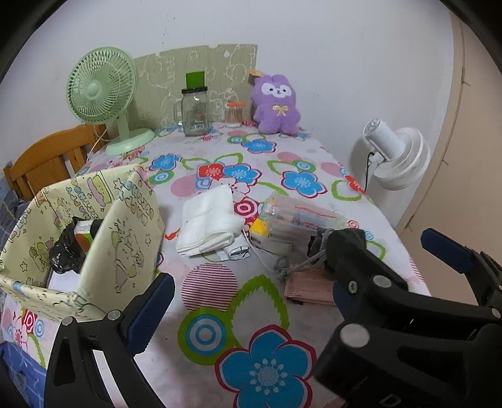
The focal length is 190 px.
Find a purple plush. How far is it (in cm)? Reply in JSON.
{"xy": [276, 106], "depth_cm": 47.0}
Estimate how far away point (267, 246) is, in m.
0.213
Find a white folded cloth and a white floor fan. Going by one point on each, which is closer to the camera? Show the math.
White folded cloth: at (207, 222), depth ~ 19.9 cm
White floor fan: at (398, 157), depth ~ 52.8 cm
Comparison: 19.9 < 52.8
Closer to the camera: white folded cloth
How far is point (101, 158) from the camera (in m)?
0.422
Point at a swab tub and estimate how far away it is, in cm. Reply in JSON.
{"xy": [234, 114], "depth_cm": 51.7}
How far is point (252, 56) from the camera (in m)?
0.452
